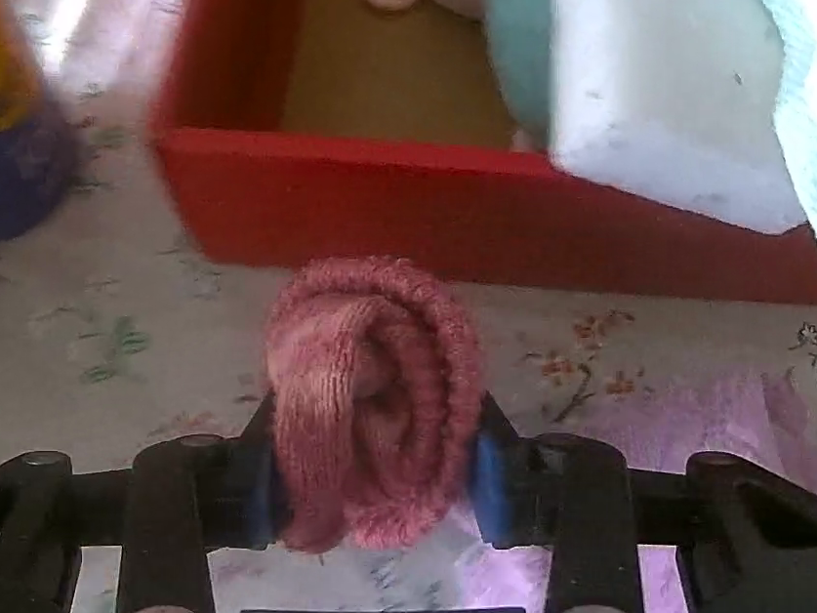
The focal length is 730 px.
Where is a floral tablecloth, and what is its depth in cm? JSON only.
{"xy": [74, 325], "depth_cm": 19.9}
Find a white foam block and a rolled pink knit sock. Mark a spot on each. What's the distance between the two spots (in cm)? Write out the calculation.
White foam block: at (660, 71), depth: about 12.7 cm
Rolled pink knit sock: at (372, 413), depth: about 12.7 cm
Difference across the image: about 8.2 cm
Depth difference = 12.7 - 12.7 = 0.0 cm
Straight-line distance = sqrt(difference across the image^2 + depth difference^2) = sqrt(8.2^2 + 0.0^2) = 8.2 cm
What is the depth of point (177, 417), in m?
0.191
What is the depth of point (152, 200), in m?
0.216
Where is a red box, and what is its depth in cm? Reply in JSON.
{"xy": [484, 208], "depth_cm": 16.6}
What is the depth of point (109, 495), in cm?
8.8
